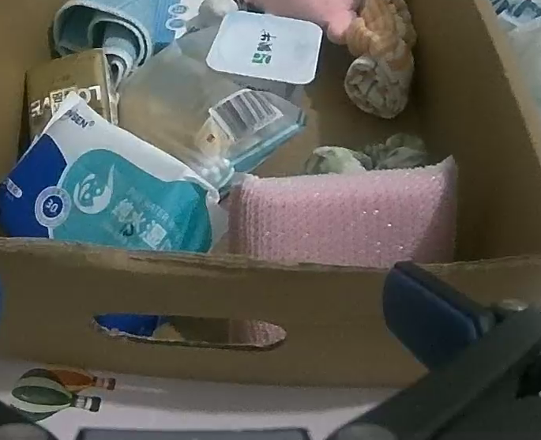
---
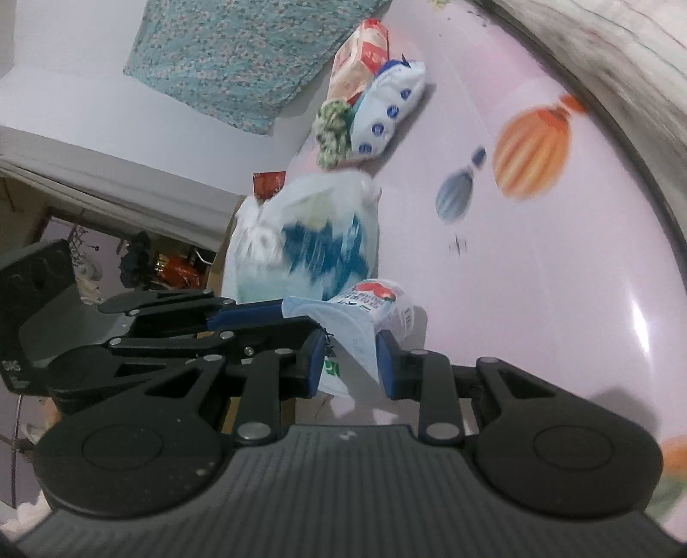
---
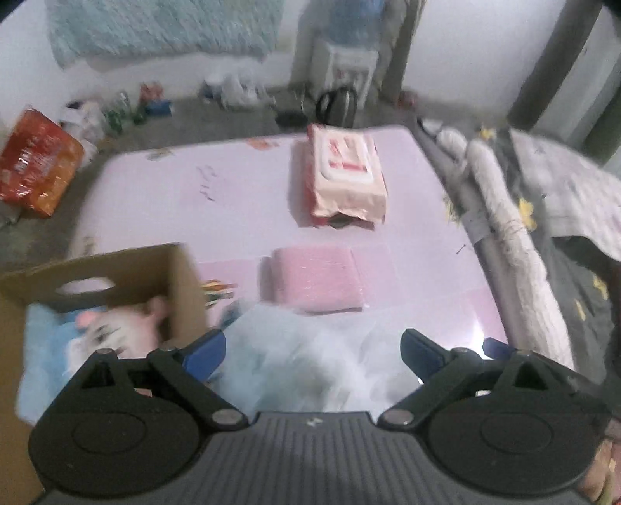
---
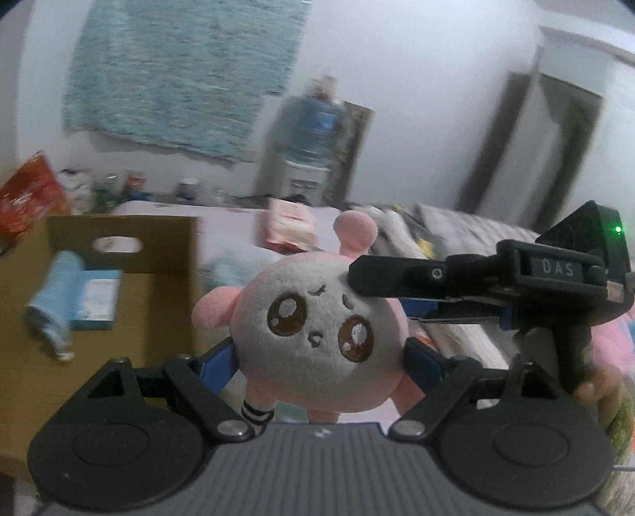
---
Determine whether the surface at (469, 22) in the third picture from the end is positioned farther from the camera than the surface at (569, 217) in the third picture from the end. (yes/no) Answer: Yes
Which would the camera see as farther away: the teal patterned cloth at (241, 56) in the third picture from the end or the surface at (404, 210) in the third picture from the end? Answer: Looks like the teal patterned cloth at (241, 56) in the third picture from the end.
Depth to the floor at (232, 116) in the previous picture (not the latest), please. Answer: 123.1 centimeters from the camera.
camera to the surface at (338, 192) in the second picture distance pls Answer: I'd estimate 31.1 centimeters.
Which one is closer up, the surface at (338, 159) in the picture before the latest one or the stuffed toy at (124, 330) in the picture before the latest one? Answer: The stuffed toy at (124, 330) in the picture before the latest one is nearer.
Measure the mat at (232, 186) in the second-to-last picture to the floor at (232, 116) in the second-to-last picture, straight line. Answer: Somewhere around 104.0 centimeters.
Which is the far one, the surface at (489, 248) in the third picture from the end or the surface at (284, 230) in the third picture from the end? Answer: That would be the surface at (284, 230) in the third picture from the end.
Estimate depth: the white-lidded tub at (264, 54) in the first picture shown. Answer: It's about 32.9 centimeters away.
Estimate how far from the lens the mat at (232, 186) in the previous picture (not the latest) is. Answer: I'd estimate 42.0 centimeters.
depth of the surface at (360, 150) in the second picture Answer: Estimated at 34.0 centimeters.
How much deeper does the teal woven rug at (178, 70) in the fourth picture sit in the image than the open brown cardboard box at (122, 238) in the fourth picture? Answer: My estimate is 86.5 centimeters.
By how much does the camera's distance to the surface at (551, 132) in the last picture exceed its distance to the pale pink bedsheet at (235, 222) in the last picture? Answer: By about 166.6 centimeters.
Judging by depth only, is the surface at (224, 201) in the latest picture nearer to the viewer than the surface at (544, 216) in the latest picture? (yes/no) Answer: Yes
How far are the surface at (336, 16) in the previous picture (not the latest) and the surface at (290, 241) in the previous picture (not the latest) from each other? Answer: It's about 126.3 centimeters.
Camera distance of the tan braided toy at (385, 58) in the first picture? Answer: It's 34.9 centimeters away.
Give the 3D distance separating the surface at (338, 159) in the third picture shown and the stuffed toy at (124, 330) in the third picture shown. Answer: 34.9 centimeters
